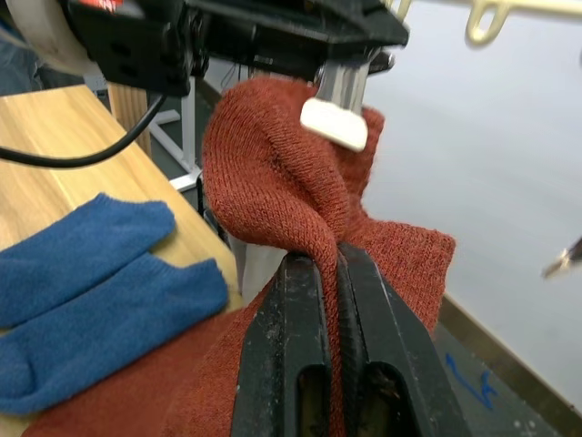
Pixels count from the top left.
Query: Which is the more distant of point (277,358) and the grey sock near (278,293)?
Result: I can't see the grey sock here.
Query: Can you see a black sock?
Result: no
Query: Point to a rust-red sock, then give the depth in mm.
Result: (272,174), 101 mm
